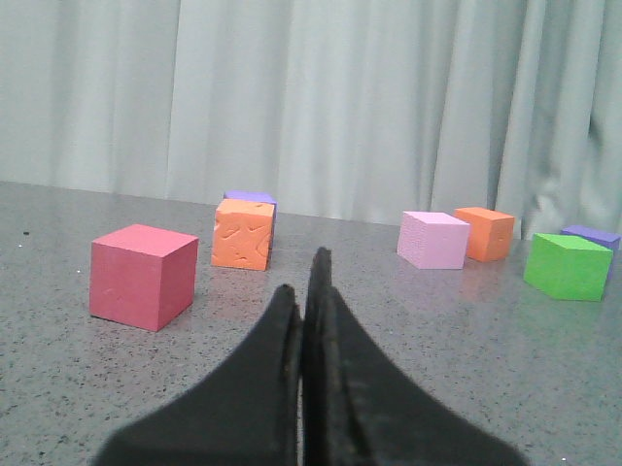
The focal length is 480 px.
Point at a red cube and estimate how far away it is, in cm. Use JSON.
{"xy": [143, 266], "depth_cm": 35.5}
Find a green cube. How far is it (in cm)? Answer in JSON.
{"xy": [567, 267], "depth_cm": 53.2}
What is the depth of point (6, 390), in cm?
27.9
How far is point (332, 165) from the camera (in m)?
0.789
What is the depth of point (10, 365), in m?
0.303
